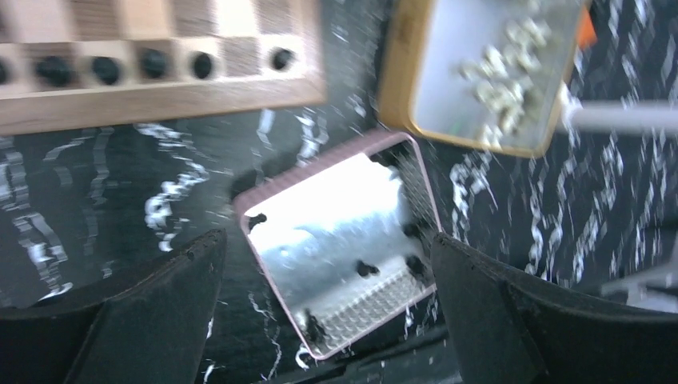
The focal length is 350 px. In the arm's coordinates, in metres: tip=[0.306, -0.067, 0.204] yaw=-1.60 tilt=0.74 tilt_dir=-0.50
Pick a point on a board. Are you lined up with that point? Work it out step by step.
Board: pixel (111, 62)
Where the gripper would land, going straight down: (250, 171)
Gap right in the picture ≈ -0.097 m
Gap up in the picture ≈ 0.085 m
Picture right, in the arm's axes = (cos(yaw), sin(yaw)) = (cos(-1.60), sin(-1.60)) = (-0.029, -1.000)
Picture up, in the arm's axes = (-sin(yaw), cos(yaw)) = (1.000, -0.029)
Move = gap right × picture right + gap up × picture up = -0.097 × (-0.029, -1.000) + 0.085 × (1.000, -0.029) = (0.088, 0.095) m
New position = tip + move = (0.306, -0.067) + (0.088, 0.095) = (0.394, 0.028) m
Distance to move = √(0.088² + 0.095²) = 0.129 m
Lined up (within 0.02 m)? 0.129 ≥ 0.02, so no
